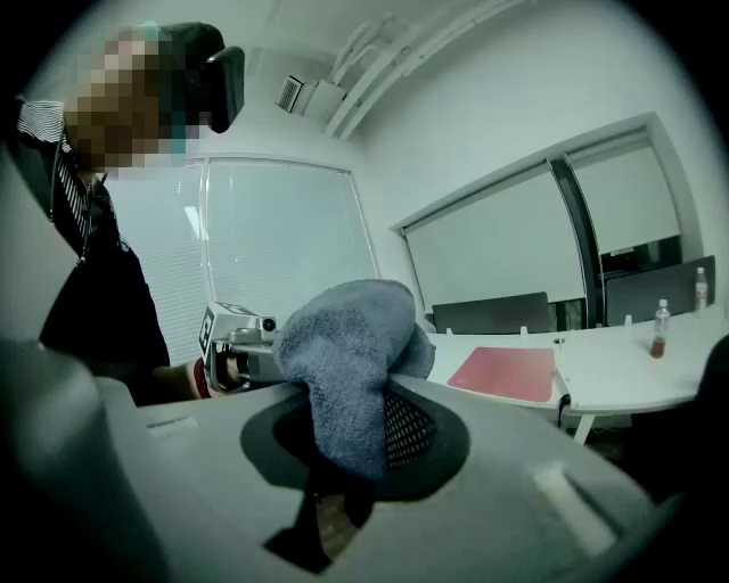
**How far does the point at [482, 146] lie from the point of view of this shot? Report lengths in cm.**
Approx. 72.0 cm.

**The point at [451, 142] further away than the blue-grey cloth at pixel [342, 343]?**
Yes.

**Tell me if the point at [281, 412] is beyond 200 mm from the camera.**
No.

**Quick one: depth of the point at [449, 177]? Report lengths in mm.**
Approx. 923 mm.

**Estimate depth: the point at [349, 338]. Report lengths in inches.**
Approx. 3.5 in.

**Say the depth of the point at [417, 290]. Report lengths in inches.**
Approx. 54.9 in.

